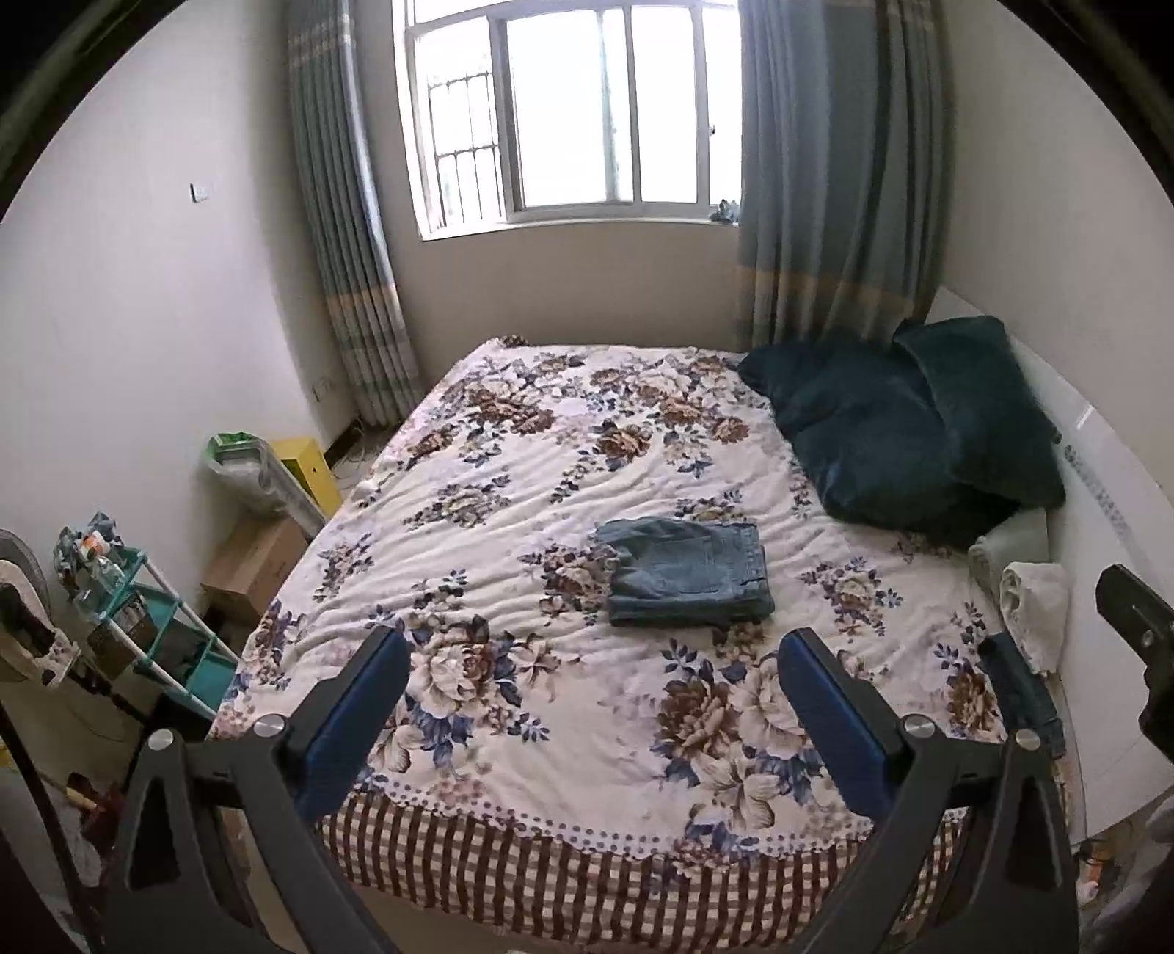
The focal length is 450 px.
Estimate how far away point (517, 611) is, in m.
0.840
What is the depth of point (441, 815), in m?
0.538
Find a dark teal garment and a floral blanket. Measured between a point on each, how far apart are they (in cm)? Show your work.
Dark teal garment: pixel (682, 571), depth: about 84.4 cm
Floral blanket: pixel (577, 780), depth: about 59.2 cm
Gap across the image: about 35.2 cm
Depth gap = 84.4 - 59.2 = 25.2 cm
Straight-line distance = sqrt(gap across the image^2 + depth gap^2) = sqrt(35.2^2 + 25.2^2) = 43.3 cm
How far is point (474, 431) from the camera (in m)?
1.335
